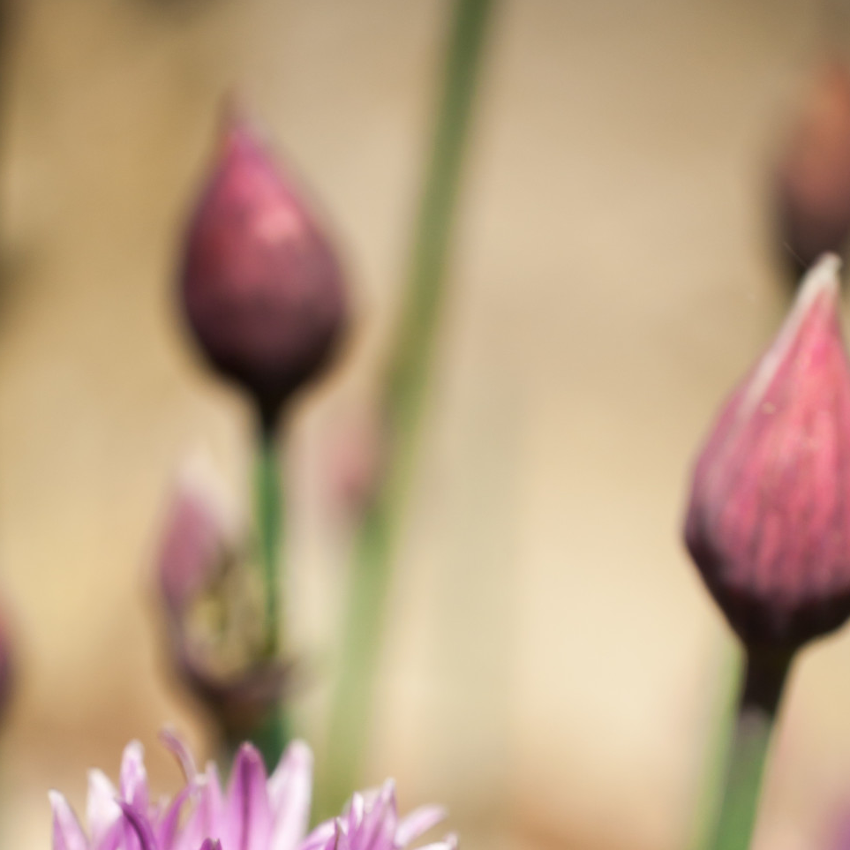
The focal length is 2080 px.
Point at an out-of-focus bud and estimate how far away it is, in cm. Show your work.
Location: (261, 276)
Endpoints: (235, 119), (274, 422)
Apparent span = √((274 − 235)² + (422 − 119)²) = 305 px
Real span ≈ 1.6 cm
Distance = focal length × real span ÷ apparent span = 2080 × 1.6 ÷ 305 = 10.9 cm
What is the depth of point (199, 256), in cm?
10.9
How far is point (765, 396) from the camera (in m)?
0.085
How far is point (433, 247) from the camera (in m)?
0.131
